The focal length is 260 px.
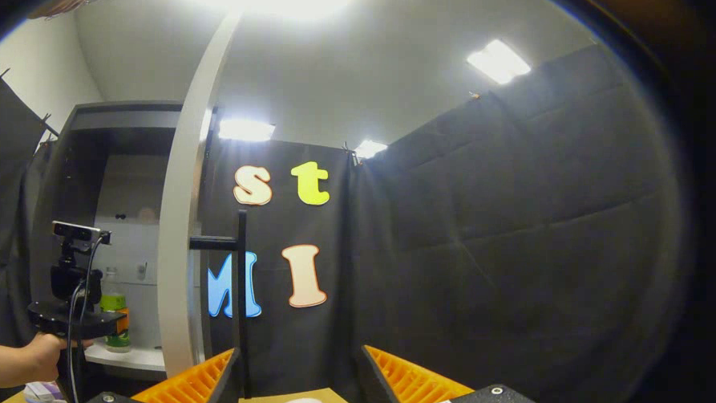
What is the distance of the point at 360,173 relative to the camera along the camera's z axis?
4.799 ft

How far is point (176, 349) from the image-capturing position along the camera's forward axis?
8.8 centimetres

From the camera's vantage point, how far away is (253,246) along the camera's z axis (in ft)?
3.241

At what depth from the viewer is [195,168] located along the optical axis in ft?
0.427

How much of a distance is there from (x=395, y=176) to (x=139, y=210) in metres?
1.143

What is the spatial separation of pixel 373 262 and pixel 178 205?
1.044 metres

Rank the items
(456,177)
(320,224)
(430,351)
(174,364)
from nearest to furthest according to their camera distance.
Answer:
(174,364) → (430,351) → (456,177) → (320,224)

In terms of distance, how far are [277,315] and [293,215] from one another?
20.81 inches

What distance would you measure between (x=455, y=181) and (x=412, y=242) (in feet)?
1.030

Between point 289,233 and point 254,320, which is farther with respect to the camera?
point 289,233

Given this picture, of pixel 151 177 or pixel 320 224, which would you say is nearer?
pixel 151 177

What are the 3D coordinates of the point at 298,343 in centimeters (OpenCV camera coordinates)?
(-21.1, 63.7, 85.7)

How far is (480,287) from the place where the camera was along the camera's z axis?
69.7 cm

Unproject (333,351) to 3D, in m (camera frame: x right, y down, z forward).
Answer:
(-0.069, 0.709, 0.911)

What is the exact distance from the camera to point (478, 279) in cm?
71.7

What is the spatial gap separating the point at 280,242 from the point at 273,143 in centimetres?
68.8

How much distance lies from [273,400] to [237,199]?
0.959 meters

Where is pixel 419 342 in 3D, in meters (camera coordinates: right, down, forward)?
(0.251, 0.544, 0.769)

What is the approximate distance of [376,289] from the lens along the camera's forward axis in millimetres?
1026

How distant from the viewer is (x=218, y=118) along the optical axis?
48.5 centimetres

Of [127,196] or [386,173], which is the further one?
[386,173]

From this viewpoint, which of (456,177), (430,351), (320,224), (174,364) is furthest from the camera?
(320,224)

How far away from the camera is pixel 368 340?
0.920m
